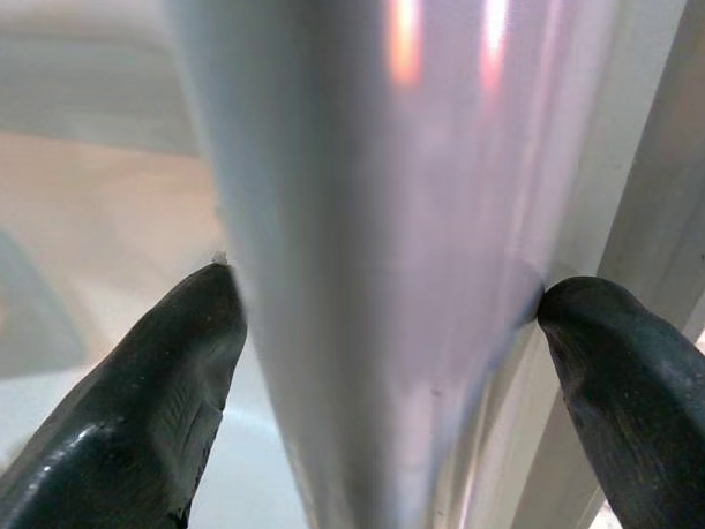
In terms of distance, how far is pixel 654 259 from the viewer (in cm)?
8.8

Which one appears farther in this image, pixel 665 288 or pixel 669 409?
pixel 665 288

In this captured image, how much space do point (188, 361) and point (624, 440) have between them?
67 mm

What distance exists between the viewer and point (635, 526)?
71 mm

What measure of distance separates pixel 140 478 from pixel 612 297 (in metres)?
0.08

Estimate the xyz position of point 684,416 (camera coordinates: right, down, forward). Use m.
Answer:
(0.044, 0.020, 0.062)

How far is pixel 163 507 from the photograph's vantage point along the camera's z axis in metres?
0.07

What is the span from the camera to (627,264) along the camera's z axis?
9.2cm

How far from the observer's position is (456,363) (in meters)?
0.08

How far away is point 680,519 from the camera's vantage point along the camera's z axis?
6.1cm

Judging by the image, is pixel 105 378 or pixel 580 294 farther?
pixel 580 294

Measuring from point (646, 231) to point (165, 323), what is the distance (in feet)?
0.31

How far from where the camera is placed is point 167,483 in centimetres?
6.5

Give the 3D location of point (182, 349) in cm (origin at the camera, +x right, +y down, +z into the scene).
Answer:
(-2.6, 1.3, 7.2)

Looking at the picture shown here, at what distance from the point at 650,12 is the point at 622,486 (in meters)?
0.08

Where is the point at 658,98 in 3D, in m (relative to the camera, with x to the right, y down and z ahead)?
(0.057, -0.031, 0.086)

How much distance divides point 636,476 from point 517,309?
0.104ft

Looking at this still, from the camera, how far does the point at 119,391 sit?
63 millimetres

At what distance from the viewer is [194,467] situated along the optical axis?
74 mm
